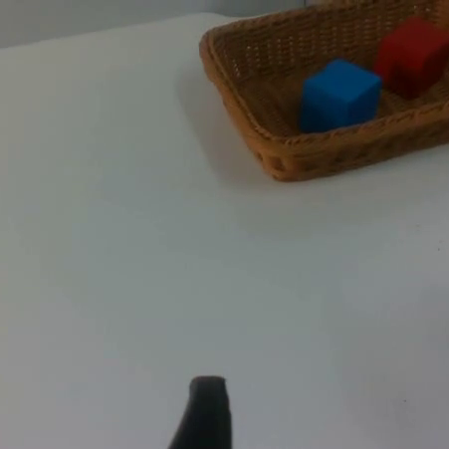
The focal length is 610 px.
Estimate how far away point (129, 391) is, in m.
0.430
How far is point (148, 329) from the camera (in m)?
0.462
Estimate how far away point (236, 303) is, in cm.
47.2
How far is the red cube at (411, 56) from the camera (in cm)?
61.0
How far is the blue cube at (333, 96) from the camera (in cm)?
54.6
